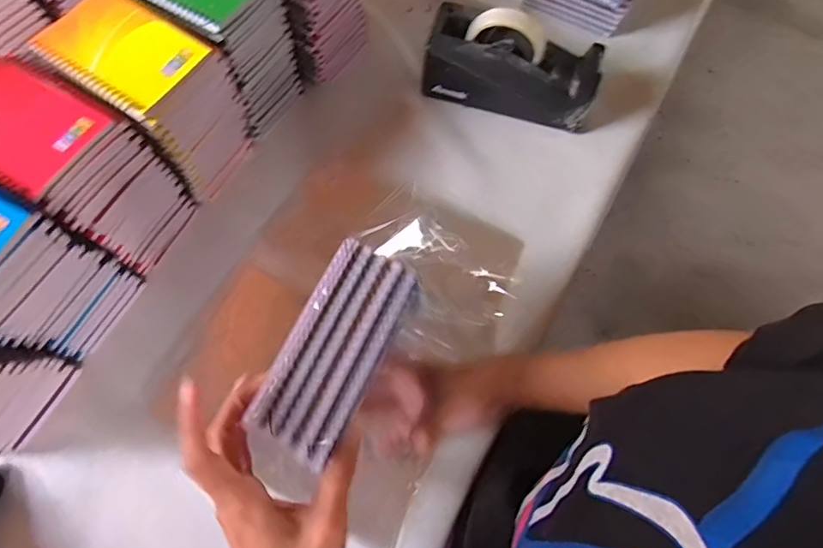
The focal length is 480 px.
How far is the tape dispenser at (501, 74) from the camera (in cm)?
56.8
